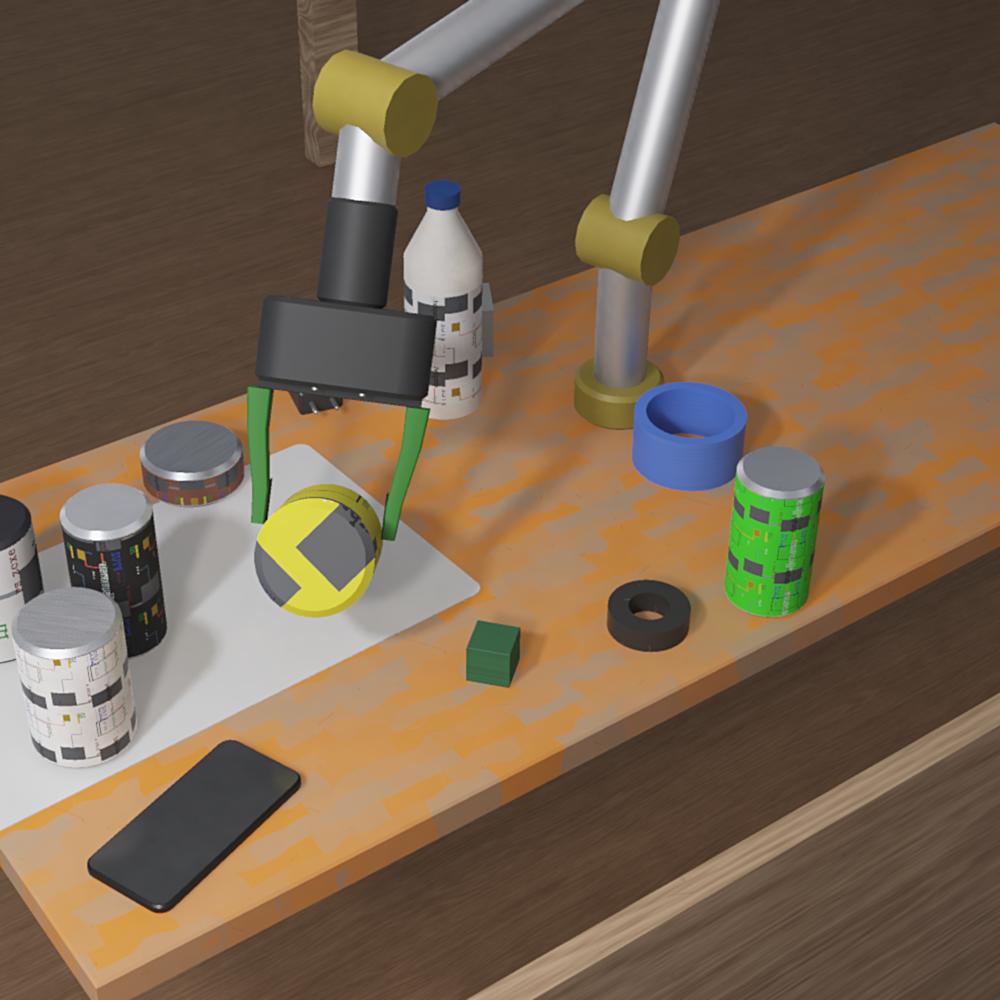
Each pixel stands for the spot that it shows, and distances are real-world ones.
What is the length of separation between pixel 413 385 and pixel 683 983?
47.8cm

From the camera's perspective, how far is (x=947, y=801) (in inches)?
46.01

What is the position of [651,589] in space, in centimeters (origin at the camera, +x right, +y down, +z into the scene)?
(11.7, 6.9, 145.6)

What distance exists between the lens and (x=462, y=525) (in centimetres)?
155.0

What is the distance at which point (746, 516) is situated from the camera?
55.57 inches

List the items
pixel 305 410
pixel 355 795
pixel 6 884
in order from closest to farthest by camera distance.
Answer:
pixel 355 795 → pixel 305 410 → pixel 6 884

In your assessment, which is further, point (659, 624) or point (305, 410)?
point (305, 410)

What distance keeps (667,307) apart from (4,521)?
28.73 inches

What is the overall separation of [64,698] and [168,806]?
0.10m

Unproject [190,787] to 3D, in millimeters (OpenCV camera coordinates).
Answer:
(-213, 198, 1296)

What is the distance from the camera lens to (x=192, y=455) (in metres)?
1.56

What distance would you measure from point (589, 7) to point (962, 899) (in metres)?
3.70

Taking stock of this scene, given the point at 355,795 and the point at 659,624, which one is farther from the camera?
the point at 659,624

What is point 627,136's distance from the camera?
5.108 feet

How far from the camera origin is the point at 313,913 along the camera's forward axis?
232.8 cm

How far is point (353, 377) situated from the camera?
1.34m

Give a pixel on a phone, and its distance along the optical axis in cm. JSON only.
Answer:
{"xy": [193, 826], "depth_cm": 126.7}

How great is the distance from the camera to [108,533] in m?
1.34

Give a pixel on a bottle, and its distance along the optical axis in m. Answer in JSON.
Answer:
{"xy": [449, 299], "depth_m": 1.600}
